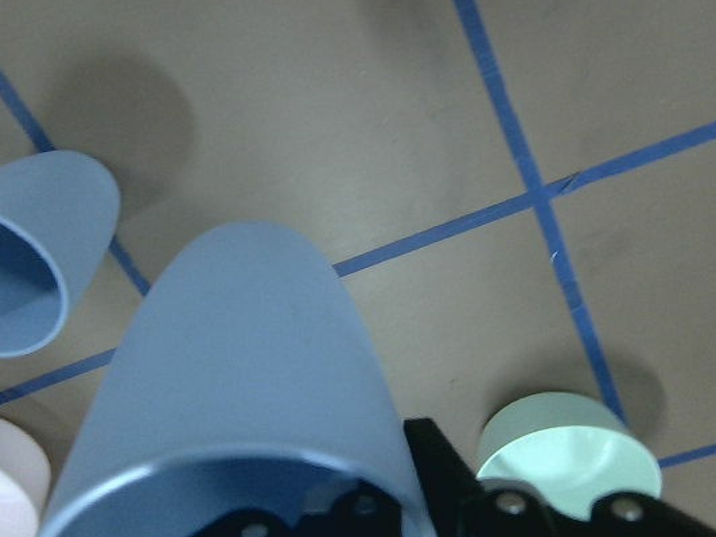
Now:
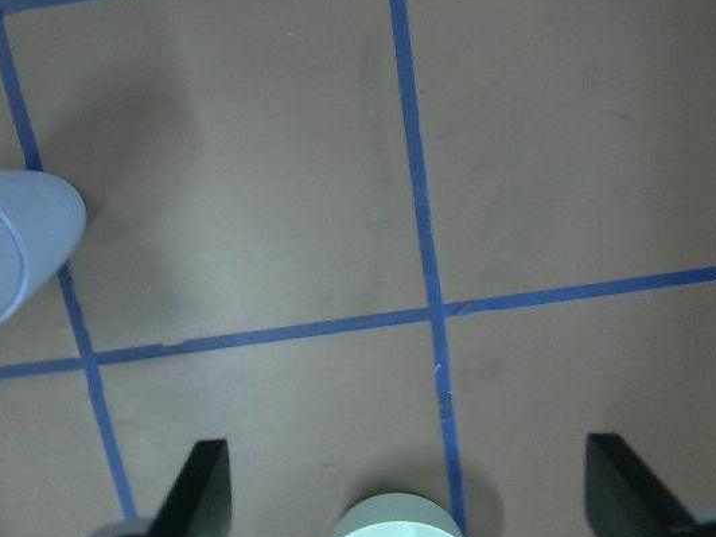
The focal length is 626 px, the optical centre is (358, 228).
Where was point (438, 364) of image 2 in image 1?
[553, 252]
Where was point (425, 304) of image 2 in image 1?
[523, 190]
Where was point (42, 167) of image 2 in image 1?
[53, 145]
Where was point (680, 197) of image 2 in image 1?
out of view
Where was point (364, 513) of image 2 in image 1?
[509, 423]
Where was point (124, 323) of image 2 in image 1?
hidden
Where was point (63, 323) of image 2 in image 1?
[136, 301]
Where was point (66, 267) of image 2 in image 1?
[116, 240]
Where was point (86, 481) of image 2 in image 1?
hidden
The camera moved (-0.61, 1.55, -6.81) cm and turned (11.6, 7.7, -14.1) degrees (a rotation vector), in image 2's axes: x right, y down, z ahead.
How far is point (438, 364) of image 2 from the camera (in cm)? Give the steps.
Same point in image 1: (553, 252)
Lens distortion: small
Corrected for the turn = (553, 252) rotated by (-11.6, -7.7, 14.1) degrees = (442, 415)
Parallax in y = 415 - 364 = 51 px
Pixels from centre = 415 - 228 = 187 px
Depth = (focal length * move down - pixels from centre * move ahead) / parallax = (626 * 1.55 - 187 * (-6.81)) / 51 = (970.3 - (-1273.47)) / 51 = 2243.77 / 51 = 44.0 cm
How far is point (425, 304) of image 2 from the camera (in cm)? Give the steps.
Same point in image 1: (523, 190)
Lens distortion: small
Corrected for the turn = (523, 190) rotated by (-11.6, -7.7, 14.1) degrees = (427, 346)
Parallax in y = 346 - 304 = 42 px
Pixels from centre = 346 - 228 = 118 px
Depth = (focal length * move down - pixels from centre * move ahead) / parallax = (626 * 1.55 - 118 * (-6.81)) / 42 = (970.3 - (-803.58)) / 42 = 1773.88 / 42 = 42.2 cm
